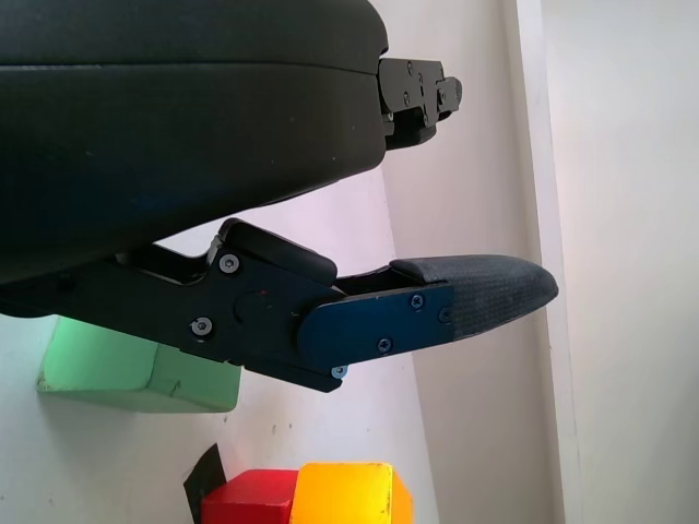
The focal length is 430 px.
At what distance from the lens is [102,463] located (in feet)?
0.498

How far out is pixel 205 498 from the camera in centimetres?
20.1

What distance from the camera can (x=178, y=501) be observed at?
18.4 cm

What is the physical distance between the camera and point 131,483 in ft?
0.534

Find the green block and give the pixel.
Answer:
(126, 370)

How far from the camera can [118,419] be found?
0.161 m
